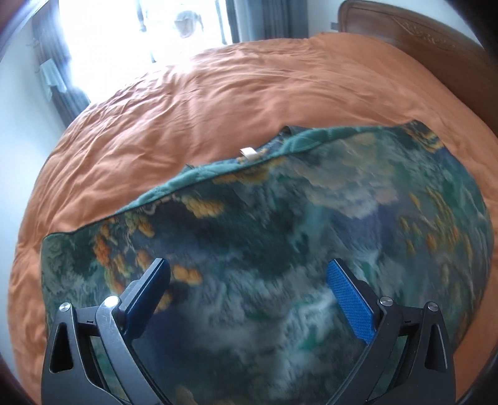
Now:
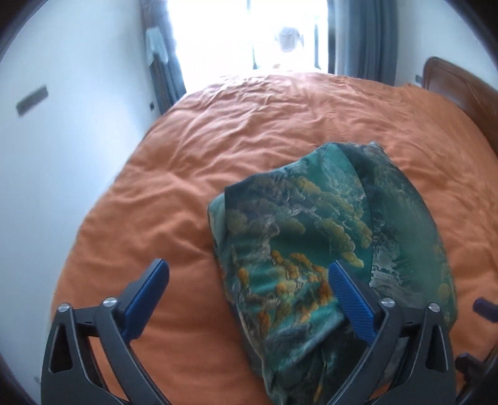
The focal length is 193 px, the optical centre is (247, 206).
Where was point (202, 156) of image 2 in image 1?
[46, 221]
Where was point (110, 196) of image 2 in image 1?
[10, 283]
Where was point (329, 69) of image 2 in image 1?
[233, 41]
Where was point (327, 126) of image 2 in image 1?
[174, 114]
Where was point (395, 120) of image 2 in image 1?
[293, 70]
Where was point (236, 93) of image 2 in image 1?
[102, 111]
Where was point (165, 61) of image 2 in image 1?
[64, 91]
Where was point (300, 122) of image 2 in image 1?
[141, 125]
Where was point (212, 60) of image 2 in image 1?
[112, 71]
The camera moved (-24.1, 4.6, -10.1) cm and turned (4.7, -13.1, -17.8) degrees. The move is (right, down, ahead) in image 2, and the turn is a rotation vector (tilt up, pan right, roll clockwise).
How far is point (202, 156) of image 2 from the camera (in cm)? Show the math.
In image 1: (46, 221)
Lens distortion: too large to triangulate
Depth ≈ 41.6 cm
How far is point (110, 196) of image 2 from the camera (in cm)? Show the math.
In image 1: (10, 283)
Lens distortion: too large to triangulate
Depth ≈ 35.1 cm
